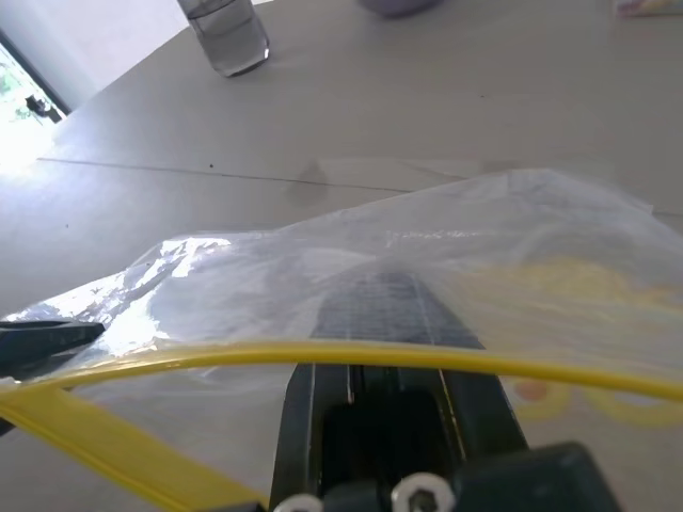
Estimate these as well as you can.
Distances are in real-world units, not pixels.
measured distance the spot at (381, 157) to the spot at (248, 360): 224 millimeters
larger camera distance the spot at (161, 129) or the spot at (645, 277): the spot at (161, 129)
the spot at (287, 62) distance from viewpoint: 482 millimeters
camera depth of the spot at (248, 360): 82 millimeters
the spot at (89, 459) depth: 93 millimeters
nearest pick (the spot at (381, 157), the spot at (248, 395)): the spot at (248, 395)
est. distance the spot at (89, 459) to the spot at (287, 62): 474 millimeters
